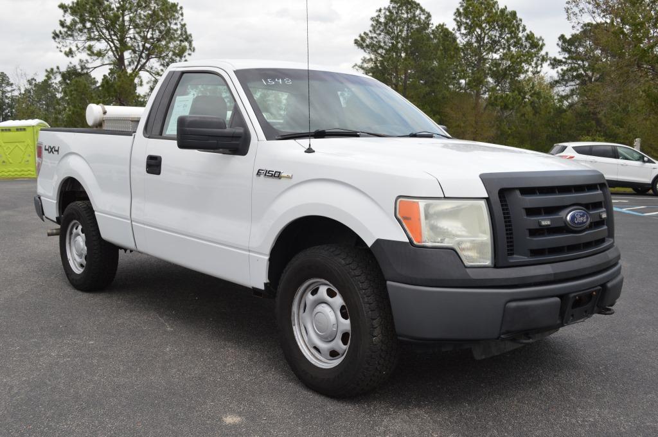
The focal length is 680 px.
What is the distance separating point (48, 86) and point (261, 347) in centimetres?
4913

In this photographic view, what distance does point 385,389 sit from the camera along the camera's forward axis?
3.93 metres

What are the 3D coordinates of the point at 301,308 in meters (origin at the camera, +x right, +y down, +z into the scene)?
(-0.16, 0.52, 3.93)

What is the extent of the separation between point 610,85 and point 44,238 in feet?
70.1

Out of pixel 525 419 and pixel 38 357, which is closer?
pixel 525 419

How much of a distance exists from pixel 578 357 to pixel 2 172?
25624 millimetres

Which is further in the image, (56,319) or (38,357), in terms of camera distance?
(56,319)

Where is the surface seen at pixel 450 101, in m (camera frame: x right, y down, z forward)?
(8.89, -8.51, 49.56)

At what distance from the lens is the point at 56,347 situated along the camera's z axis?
15.1 feet

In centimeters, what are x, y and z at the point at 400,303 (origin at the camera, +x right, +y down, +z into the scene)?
(35, 42, 335)

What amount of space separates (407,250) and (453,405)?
3.29 ft

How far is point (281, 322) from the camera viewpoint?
3.99m

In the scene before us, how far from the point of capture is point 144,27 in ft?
143

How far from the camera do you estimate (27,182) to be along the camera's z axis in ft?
73.2

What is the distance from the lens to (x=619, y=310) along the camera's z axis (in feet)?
19.1

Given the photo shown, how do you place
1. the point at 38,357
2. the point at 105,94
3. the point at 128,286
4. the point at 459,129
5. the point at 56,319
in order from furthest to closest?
the point at 459,129 → the point at 105,94 → the point at 128,286 → the point at 56,319 → the point at 38,357

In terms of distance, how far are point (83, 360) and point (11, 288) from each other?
2.51 meters

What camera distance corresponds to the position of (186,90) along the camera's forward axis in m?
5.07

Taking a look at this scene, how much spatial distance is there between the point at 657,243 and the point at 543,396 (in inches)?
276

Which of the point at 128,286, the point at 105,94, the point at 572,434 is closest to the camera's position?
the point at 572,434

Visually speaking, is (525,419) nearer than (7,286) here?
Yes

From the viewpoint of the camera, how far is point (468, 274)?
10.7ft

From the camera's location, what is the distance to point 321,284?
150 inches
